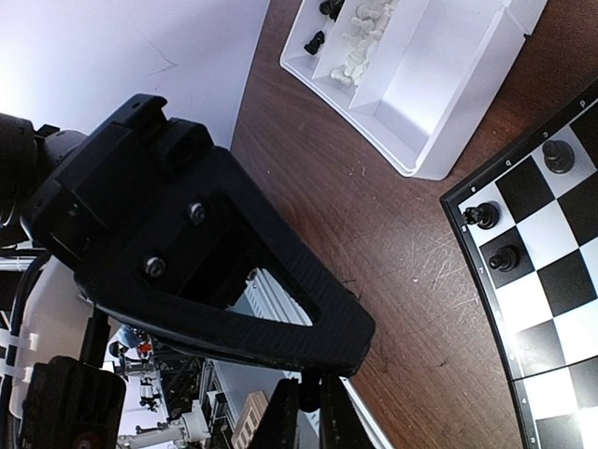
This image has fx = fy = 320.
farther from camera (the spot at [460, 225] vs the spot at [327, 413]) ... the spot at [460, 225]
distance from camera to the spot at [440, 96] ... 9 in
the spot at [474, 98] camera depth ... 7 in
farther from lens, the spot at [502, 329] or the spot at [413, 50] ... the spot at [413, 50]
